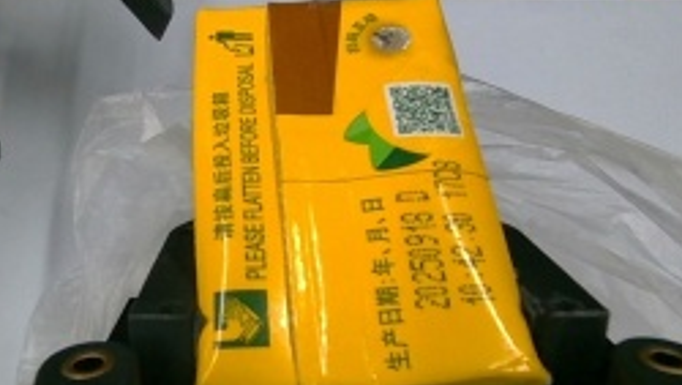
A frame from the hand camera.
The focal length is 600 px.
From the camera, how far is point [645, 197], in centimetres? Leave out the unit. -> 17.9
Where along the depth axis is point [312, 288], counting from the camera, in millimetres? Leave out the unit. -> 70
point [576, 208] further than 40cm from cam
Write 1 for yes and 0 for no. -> 0
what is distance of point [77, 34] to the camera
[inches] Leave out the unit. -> 13.1
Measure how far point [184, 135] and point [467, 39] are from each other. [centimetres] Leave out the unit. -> 21.7
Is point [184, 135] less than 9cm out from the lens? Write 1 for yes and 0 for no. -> 0
